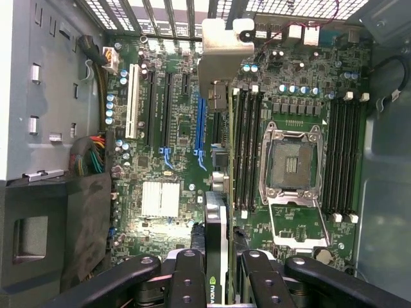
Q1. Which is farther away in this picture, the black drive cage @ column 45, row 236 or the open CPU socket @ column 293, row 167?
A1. The open CPU socket is further away.

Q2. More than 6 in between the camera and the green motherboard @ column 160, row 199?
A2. yes

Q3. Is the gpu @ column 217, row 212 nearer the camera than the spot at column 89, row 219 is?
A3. yes

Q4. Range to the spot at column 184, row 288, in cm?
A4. I'd say 7.9 cm.

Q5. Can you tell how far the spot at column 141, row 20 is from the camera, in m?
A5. About 0.268 m from the camera.

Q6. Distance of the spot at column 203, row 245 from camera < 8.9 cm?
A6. no

